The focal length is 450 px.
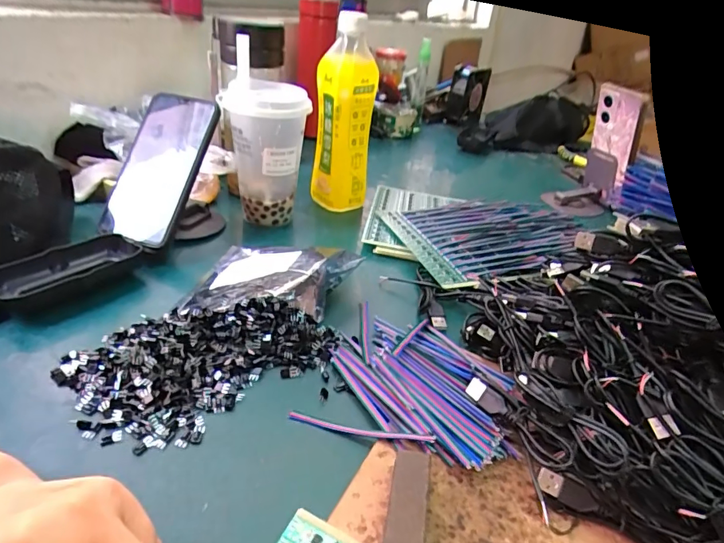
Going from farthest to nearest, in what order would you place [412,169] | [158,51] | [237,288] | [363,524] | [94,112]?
[412,169] > [158,51] > [94,112] > [237,288] > [363,524]

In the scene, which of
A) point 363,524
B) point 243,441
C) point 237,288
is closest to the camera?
point 363,524

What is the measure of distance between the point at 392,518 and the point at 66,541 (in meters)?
0.141

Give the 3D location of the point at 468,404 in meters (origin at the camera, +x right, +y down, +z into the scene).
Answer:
(0.073, 0.090, 0.308)

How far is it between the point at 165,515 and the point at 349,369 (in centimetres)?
14.6

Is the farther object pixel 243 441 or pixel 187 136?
pixel 187 136

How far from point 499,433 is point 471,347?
0.313 ft

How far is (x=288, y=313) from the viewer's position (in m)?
0.362

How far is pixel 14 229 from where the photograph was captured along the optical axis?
0.396 metres

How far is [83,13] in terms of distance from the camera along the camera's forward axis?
52.6 centimetres

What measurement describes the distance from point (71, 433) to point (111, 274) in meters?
0.153

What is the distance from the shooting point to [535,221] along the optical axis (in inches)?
21.93

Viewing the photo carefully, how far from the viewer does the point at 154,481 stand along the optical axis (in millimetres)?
256

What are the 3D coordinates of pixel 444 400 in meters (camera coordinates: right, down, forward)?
(0.056, 0.087, 0.309)

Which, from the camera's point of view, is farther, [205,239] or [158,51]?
[158,51]

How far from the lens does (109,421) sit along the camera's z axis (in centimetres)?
28.2

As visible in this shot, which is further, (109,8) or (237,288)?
(109,8)

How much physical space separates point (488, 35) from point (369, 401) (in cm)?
136.6

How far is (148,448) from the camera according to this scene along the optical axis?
27.3 centimetres

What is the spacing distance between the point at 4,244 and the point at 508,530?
0.442 m

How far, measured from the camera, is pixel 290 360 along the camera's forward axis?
1.120ft

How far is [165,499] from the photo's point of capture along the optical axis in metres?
0.247

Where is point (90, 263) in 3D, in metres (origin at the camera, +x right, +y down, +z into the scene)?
(-0.246, -0.007, 0.411)
